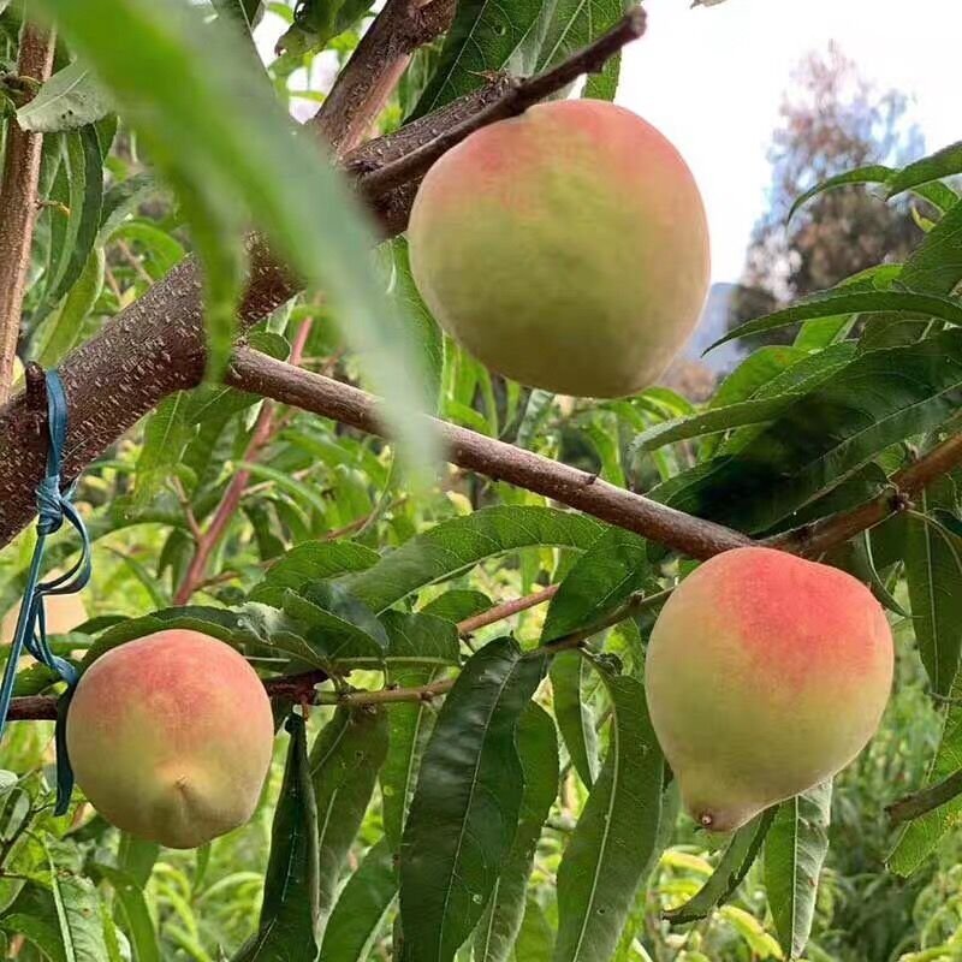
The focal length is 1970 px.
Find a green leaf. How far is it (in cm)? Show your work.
Location: (467, 550)
Endpoints: (349, 583), (599, 523)
Apparent span = √((599 - 349)² + (583 - 523)²) = 257 px
True span ≈ 8.0 cm
Depth = focal length · true span / apparent span = 1970 · 8.0 / 257 = 61.3 cm
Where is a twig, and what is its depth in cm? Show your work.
Location: (488, 456)
Endpoints: (232, 362), (748, 542)
Apparent span = √((748 - 232)² + (542 - 362)²) = 546 px
True span ≈ 15.2 cm
Depth = focal length · true span / apparent span = 1970 · 15.2 / 546 = 54.8 cm
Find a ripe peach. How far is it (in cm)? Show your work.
Location: (564, 249)
Endpoints: (437, 162), (689, 333)
Apparent span = √((689 - 437)² + (333 - 162)²) = 305 px
True span ≈ 6.7 cm
Depth = focal length · true span / apparent span = 1970 · 6.7 / 305 = 43.3 cm
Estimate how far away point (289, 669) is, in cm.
60.4
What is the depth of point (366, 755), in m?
0.638
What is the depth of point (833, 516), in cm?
53.9
